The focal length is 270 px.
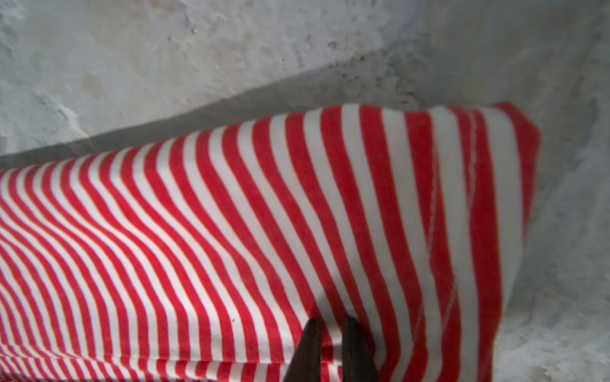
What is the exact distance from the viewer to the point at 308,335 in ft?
0.271

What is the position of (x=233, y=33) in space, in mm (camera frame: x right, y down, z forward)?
(-19, -41, 75)

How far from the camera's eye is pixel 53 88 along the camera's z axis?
9.9 cm

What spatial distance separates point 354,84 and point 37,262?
15.3cm

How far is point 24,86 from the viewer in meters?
0.103

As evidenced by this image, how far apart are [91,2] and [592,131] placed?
5.48 inches

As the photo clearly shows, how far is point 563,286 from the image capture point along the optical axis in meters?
0.071

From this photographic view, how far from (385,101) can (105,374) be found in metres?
0.175

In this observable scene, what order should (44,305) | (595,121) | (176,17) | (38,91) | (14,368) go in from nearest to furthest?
(595,121) < (176,17) < (38,91) < (44,305) < (14,368)

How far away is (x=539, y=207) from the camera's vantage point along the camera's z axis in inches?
2.60

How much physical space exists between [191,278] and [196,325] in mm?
22

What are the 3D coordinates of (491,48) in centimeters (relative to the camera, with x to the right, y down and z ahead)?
(4.4, -3.1, 5.8)

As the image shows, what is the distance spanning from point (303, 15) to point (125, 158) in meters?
0.072

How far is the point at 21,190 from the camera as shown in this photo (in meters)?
0.112

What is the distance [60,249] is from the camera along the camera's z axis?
0.400 ft

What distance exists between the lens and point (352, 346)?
79 mm

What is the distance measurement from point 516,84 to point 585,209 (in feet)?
0.118

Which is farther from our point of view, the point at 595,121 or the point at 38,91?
the point at 38,91

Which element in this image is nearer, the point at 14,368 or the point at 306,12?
the point at 306,12

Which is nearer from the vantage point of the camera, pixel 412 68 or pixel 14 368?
pixel 412 68

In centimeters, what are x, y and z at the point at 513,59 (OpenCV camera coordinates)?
(4.9, -2.9, 5.7)

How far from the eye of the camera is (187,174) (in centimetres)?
8.7

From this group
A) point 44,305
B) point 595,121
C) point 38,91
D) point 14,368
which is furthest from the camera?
point 14,368
